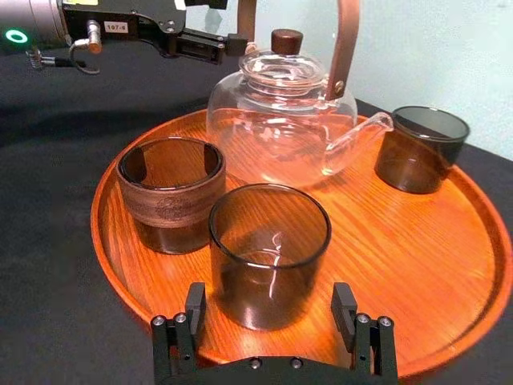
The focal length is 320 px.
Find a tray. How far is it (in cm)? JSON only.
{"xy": [422, 260], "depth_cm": 23.1}
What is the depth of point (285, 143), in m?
0.255
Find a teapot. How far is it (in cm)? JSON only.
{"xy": [282, 116], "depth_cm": 25.0}
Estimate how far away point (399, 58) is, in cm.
43.0
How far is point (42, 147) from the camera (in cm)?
34.0
